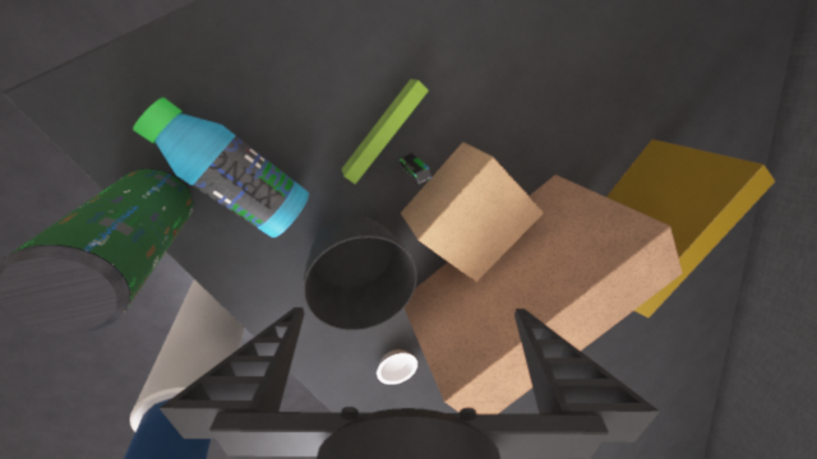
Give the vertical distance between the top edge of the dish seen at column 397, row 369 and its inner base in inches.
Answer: approx. 0.5 inches
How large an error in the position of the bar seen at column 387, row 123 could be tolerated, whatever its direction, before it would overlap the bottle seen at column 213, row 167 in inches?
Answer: approx. 1.3 inches
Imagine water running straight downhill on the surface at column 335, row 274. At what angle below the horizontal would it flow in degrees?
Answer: approx. 0 degrees
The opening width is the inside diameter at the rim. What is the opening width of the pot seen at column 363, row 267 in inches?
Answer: approx. 3.9 inches
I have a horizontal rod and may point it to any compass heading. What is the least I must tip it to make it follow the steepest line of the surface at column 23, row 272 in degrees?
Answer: approx. 0 degrees
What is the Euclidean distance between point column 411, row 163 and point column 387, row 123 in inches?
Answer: approx. 1.6 inches
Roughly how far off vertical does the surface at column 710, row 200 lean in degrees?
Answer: approx. 0 degrees
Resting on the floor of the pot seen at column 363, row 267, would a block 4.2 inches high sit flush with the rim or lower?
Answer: no
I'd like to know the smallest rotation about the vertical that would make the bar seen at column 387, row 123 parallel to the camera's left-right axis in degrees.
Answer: approx. 48 degrees
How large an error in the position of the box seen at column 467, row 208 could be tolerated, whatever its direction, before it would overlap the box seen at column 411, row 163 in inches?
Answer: approx. 1.0 inches
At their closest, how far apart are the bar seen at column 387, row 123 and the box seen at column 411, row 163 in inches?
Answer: approx. 1.0 inches
